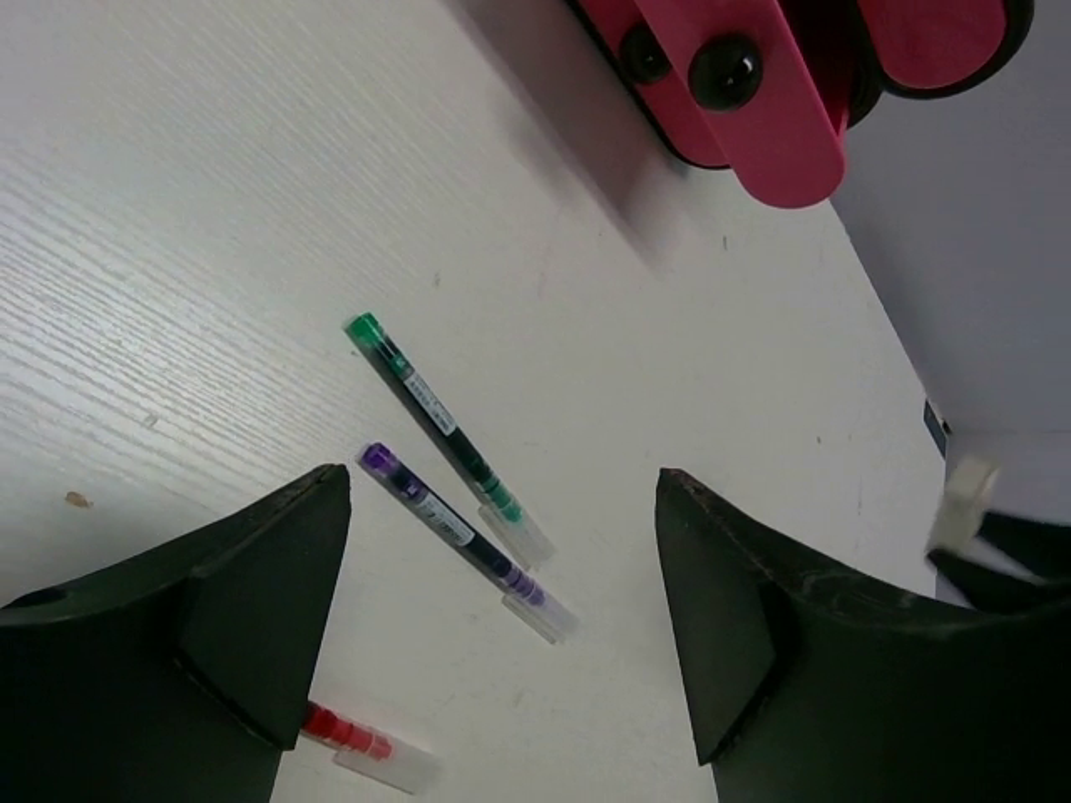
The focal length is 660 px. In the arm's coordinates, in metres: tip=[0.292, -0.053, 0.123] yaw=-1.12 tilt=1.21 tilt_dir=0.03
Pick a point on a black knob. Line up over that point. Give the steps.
Black knob: pixel (727, 67)
Spot straight below the gripper: (273, 485)
Error right in the picture ≈ 0.128 m
Error up in the picture ≈ 0.169 m
Picture right, in the arm's axes = (cos(yaw), sin(yaw)) = (cos(-1.12), sin(-1.12)) = (0.436, -0.900)
Picture up, in the arm's axes = (-sin(yaw), cos(yaw)) = (0.900, 0.436)
Move = error right × picture right + error up × picture up = 0.128 × (0.436, -0.900) + 0.169 × (0.900, 0.436) = (0.208, -0.042) m
New position = tip + move = (0.292, -0.053) + (0.208, -0.042) = (0.500, -0.095) m
Distance to move = √(0.208² + (-0.042)²) = 0.212 m
Lined up before the move (within 0.02 m)? 0.212 ≥ 0.02, so no
